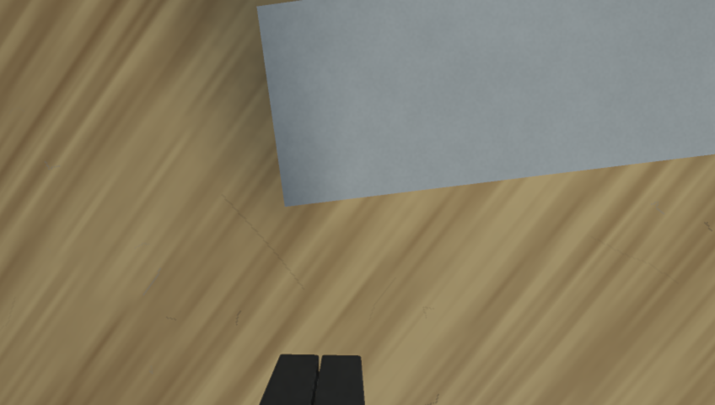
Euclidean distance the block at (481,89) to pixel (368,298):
7.0 centimeters
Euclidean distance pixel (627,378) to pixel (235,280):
12.1 centimeters
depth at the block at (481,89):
10.7 centimeters
